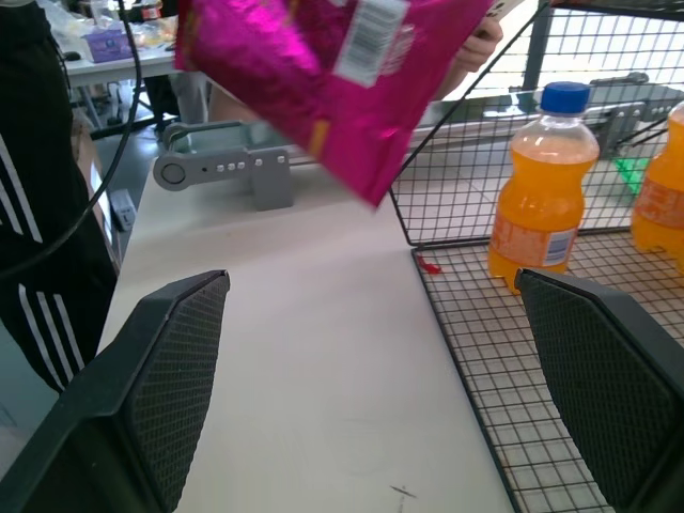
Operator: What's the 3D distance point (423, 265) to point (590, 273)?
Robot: 144 mm.
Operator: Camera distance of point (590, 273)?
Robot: 366 mm.
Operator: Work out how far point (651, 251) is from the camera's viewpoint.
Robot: 384 mm.
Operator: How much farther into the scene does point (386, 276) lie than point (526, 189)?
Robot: 74 mm.
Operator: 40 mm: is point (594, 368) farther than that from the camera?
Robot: Yes.
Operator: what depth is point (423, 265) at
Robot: 383 mm.
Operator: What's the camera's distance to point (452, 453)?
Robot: 240 mm.
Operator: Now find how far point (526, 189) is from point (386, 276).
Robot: 135 mm.
